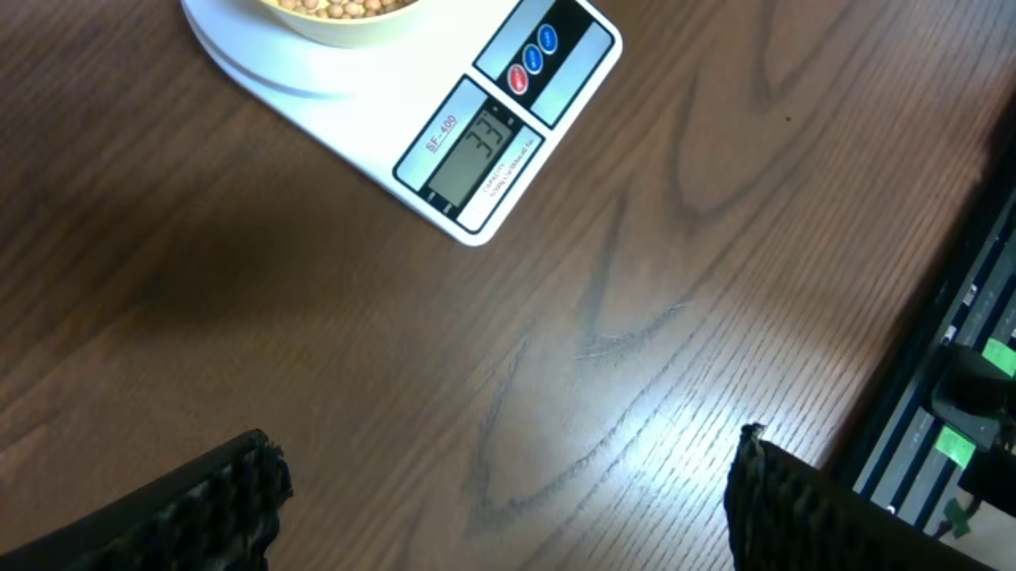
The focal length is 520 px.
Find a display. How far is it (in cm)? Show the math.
Pixel: (488, 134)
Opposite edges: (443, 196), (497, 121)
Apparent size = √((497 - 443)² + (196 - 121)²) = 92 px
True size ≈ 5.0 cm
Depth = focal length · true size / apparent size = 520 · 5.0 / 92 = 28.3 cm
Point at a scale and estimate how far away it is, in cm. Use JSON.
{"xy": [446, 108], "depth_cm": 27.1}
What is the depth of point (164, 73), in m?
0.274
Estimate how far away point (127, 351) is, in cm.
26.5
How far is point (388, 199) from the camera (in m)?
0.286
